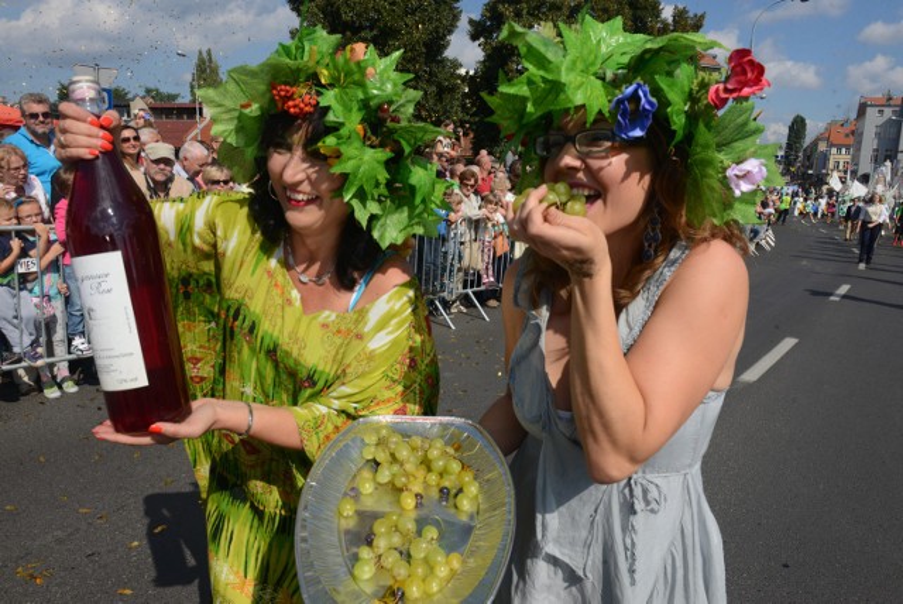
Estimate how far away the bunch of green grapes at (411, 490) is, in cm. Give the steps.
Edges: (383, 424), (383, 603)
True size ≈ 36.8 cm
Apparent size = 603 - 424 = 179 px
Focal length ≈ 700 px
Depth = focal length × true size / apparent size = 700 × 36.8 / 179 = 143.9 cm
